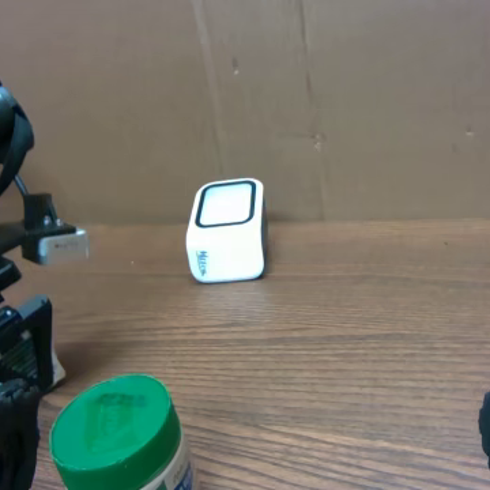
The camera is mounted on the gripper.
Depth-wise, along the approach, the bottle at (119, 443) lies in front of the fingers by 9 cm.
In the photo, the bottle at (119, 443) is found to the left of the gripper.
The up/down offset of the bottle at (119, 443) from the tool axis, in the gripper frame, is 11 cm down.
